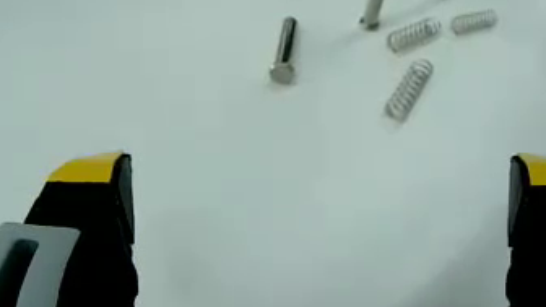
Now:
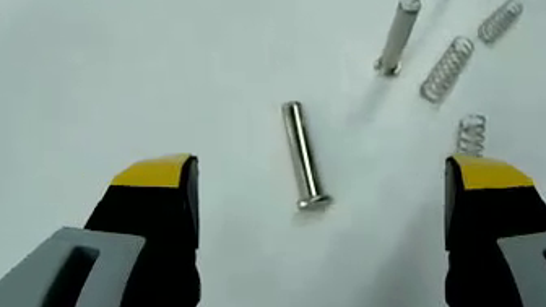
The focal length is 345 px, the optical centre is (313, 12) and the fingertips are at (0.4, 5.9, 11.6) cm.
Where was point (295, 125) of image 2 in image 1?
[287, 28]
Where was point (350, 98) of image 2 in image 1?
[337, 33]
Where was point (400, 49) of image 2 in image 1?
[378, 7]
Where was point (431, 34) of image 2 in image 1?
[412, 15]
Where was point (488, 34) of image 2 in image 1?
[459, 28]
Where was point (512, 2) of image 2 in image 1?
[489, 13]
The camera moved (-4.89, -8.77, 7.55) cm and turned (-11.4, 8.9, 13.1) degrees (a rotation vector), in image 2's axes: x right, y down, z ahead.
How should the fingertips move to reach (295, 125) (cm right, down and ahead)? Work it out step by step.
In image 1: (287, 28)
Lens distortion: small
Corrected for the turn = (287, 28) rotated by (11.4, -8.9, -13.1) degrees = (228, -29)
Parallax in y = -29 - 125 = -154 px
Pixels from centre = -29 - 12 = -41 px
Depth = (focal length * move down - pixels from centre * move ahead) / parallax = (345 * (-8.77) - (-41) * 7.55) / (-154) = (-3025.65 - (-309.55)) / (-154) = -2716.1 / (-154) = 17.6 cm
Right of the camera ~ -1.0 cm
Down from the camera ~ 6.1 cm
Offset = (right, down, depth) - fingertips = (-1.0, 6.1, 17.6) - (0.4, 5.9, 11.6) = (-1.4, 0.2, 6.0) cm
Is that point where the fingertips would close? no
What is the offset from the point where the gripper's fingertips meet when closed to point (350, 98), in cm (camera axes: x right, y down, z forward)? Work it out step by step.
In image 1: (337, 33)
Lens distortion: small
Corrected for the turn = (337, 33) rotated by (11.4, -8.9, -13.1) degrees = (280, -35)
Parallax in y = -35 - 98 = -133 px
Pixels from centre = -35 - 12 = -47 px
Depth = (focal length * move down - pixels from centre * move ahead) / parallax = (345 * (-8.77) - (-47) * 7.55) / (-133) = (-3025.65 - (-354.85)) / (-133) = -2670.8 / (-133) = 20.1 cm
Right of the camera ~ 2.2 cm
Down from the camera ~ 5.2 cm
Offset = (right, down, depth) - fingertips = (2.2, 5.2, 20.1) - (0.4, 5.9, 11.6) = (1.8, -0.7, 8.5) cm
Is that point where the fingertips would close? no
